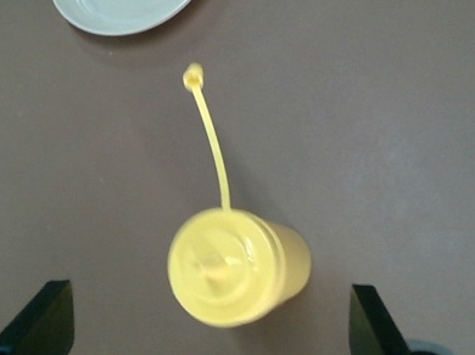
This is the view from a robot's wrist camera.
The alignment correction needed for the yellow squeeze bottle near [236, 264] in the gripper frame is 0.01 m to the right and 0.02 m down.
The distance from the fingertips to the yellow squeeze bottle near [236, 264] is 0.08 m.
